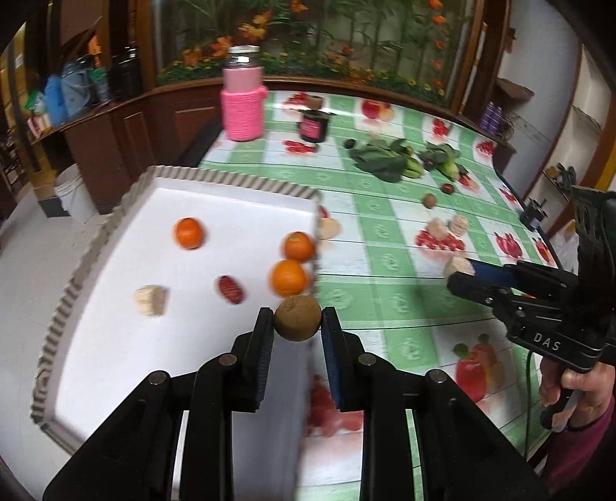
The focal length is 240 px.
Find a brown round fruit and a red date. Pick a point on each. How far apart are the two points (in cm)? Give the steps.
Brown round fruit: pixel (298, 313), depth ~ 11.0 cm
Red date: pixel (230, 288), depth ~ 19.8 cm
Difference across the image ~ 5.8 cm
Depth difference = 19.8 - 11.0 = 8.8 cm
Distance = sqrt(difference across the image**2 + depth difference**2) = sqrt(5.8**2 + 8.8**2) = 10.5 cm
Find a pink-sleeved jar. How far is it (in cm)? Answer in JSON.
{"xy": [242, 96], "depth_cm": 33.3}
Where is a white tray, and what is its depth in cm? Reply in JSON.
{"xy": [139, 242], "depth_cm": 22.2}
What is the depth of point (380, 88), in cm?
102.4
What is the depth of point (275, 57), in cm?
92.4
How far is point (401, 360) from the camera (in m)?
0.185
